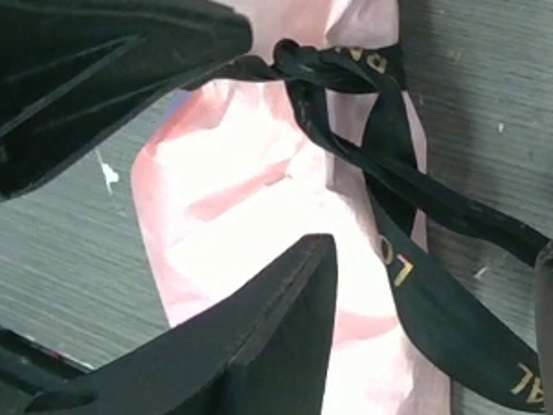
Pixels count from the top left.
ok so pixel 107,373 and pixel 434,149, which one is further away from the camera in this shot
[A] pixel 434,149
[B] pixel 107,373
[A]
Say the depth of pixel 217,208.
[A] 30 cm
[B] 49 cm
[A]
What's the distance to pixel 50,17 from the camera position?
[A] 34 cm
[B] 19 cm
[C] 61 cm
[B]
